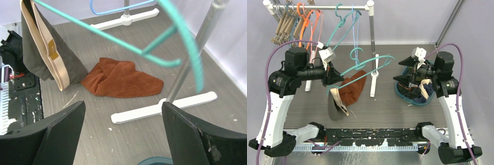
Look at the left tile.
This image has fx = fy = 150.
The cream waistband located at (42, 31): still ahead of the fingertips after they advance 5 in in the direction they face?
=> Yep
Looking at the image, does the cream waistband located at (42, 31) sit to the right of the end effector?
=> Nope
